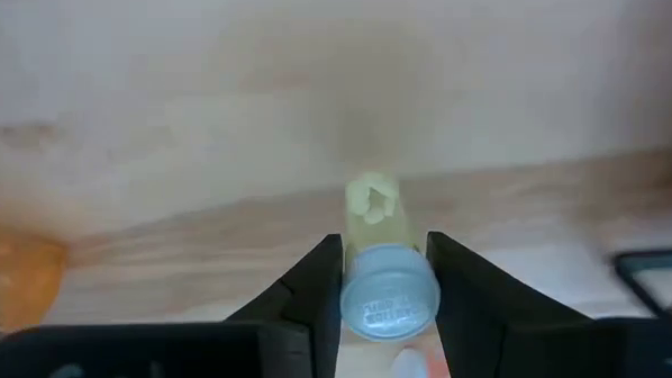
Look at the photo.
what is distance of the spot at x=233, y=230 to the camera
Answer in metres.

about 0.172 m

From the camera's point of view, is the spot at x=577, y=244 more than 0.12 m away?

yes

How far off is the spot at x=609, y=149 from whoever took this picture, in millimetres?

about 146 mm

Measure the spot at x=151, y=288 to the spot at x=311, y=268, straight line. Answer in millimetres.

about 147 mm

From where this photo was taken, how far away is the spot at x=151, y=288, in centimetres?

about 19.2 cm

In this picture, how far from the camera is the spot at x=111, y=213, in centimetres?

about 16.8 cm

